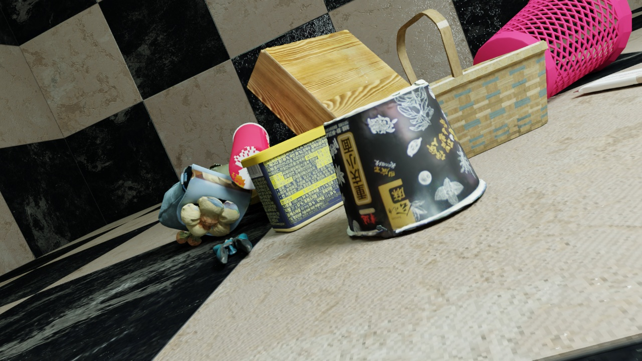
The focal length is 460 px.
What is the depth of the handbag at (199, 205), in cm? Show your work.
Opposite edges: (167, 190), (243, 217)
Physical span across the line of sight ≈ 13.3 cm
Span in pixels = sqrt((243 - 167)^2 + (217 - 190)^2) = 81 px
Distance = focal length * physical span / span in pixels = 460 * 13.3 / 81 = 75.5 cm
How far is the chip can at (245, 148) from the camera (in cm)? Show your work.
Opposite edges: (258, 123), (237, 184)
Physical span across the line of sight ≈ 11.0 cm
Span in pixels = sqrt((258 - 237)^2 + (184 - 123)^2) = 65 px
Distance = focal length * physical span / span in pixels = 460 * 11.0 / 65 = 77.8 cm
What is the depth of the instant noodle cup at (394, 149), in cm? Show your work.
Opposite edges: (347, 231), (476, 173)
Physical span across the line of sight ≈ 13.4 cm
Span in pixels = sqrt((476 - 347)^2 + (231 - 173)^2) = 141 px
Distance = focal length * physical span / span in pixels = 460 * 13.4 / 141 = 43.7 cm
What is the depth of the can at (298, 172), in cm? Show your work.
Opposite edges: (260, 200), (333, 166)
Physical span across the line of sight ≈ 10.8 cm
Span in pixels = sqrt((333 - 260)^2 + (200 - 166)^2) = 81 px
Distance = focal length * physical span / span in pixels = 460 * 10.8 / 81 = 61.3 cm
